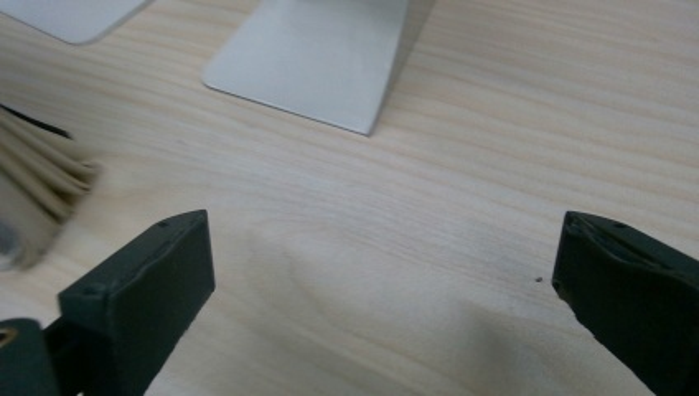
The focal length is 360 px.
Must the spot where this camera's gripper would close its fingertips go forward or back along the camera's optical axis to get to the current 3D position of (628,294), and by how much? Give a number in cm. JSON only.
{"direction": "back", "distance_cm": 4.4}

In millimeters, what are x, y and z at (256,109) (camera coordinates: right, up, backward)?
(-41, 40, -159)

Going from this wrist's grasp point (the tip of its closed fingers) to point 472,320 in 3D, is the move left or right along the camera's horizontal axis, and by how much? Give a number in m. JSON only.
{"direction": "right", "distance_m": 0.031}

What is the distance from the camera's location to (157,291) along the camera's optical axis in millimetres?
61

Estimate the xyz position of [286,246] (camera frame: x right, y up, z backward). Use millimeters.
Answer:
(-22, -17, -127)

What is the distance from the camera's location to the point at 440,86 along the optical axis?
6.63 inches

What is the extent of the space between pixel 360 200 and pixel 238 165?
0.05 metres

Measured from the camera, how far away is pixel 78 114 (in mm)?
155

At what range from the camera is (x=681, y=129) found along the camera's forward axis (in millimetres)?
158

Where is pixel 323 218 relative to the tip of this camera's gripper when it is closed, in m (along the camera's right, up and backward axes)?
(-0.018, 0.001, -0.020)

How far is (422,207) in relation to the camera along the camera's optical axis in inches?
5.35

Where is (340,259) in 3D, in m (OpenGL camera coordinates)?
(-0.003, -0.021, -0.125)

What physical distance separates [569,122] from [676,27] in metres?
0.11

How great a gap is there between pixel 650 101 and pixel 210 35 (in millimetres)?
217

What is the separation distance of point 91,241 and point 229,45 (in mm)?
109

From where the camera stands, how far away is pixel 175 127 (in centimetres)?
15.2

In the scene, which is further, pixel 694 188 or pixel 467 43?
pixel 467 43

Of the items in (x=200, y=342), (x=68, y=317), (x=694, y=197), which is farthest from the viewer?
(x=694, y=197)

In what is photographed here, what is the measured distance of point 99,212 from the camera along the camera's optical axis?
13.2 centimetres

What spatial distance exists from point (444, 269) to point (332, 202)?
4.7cm

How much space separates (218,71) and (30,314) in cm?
11.8

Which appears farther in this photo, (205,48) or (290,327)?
(205,48)

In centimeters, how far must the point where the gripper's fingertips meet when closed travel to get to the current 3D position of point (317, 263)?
2.7

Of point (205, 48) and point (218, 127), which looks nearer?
point (218, 127)

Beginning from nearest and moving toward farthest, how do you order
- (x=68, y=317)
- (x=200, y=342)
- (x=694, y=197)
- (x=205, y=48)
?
(x=68, y=317) < (x=200, y=342) < (x=694, y=197) < (x=205, y=48)

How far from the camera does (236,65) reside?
16.9cm

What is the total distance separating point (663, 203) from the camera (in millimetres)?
139
